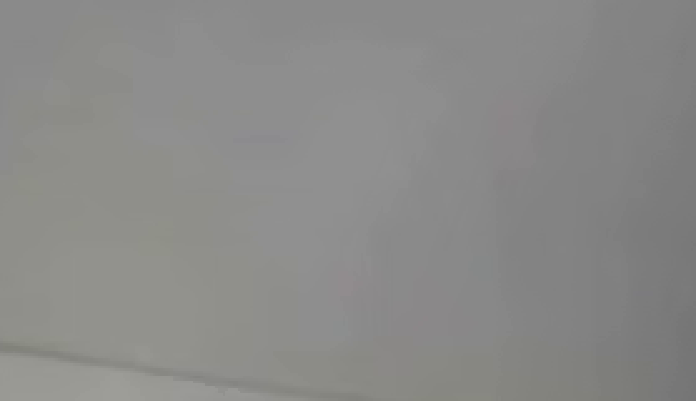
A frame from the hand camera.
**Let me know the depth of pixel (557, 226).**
0.596 meters

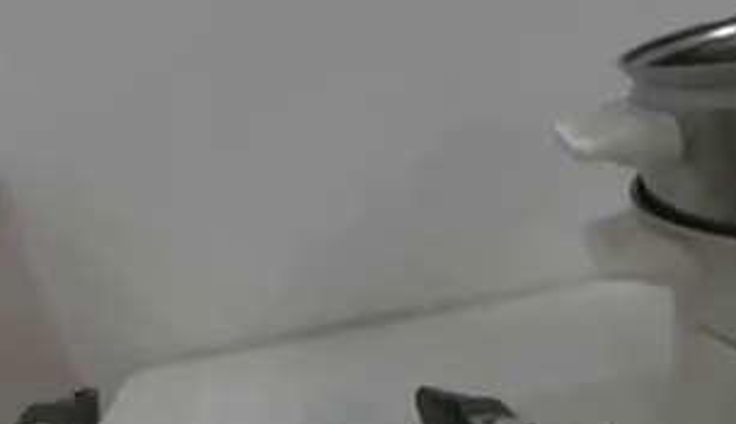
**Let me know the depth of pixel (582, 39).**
0.723 meters

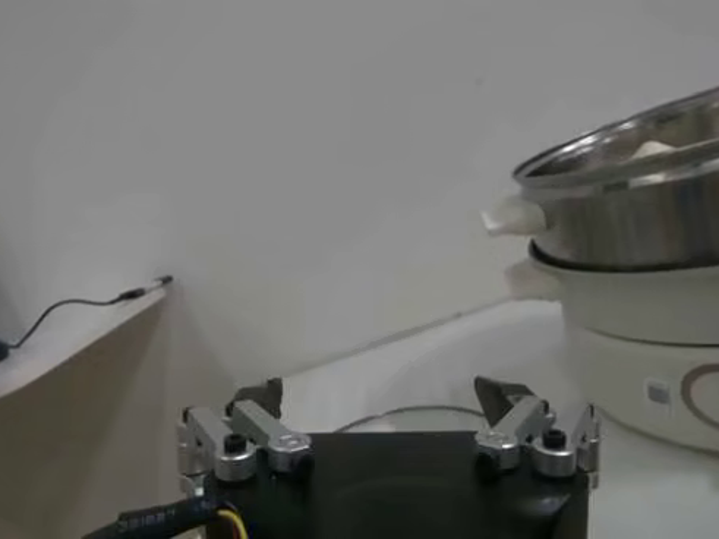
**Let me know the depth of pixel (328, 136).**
0.702 meters

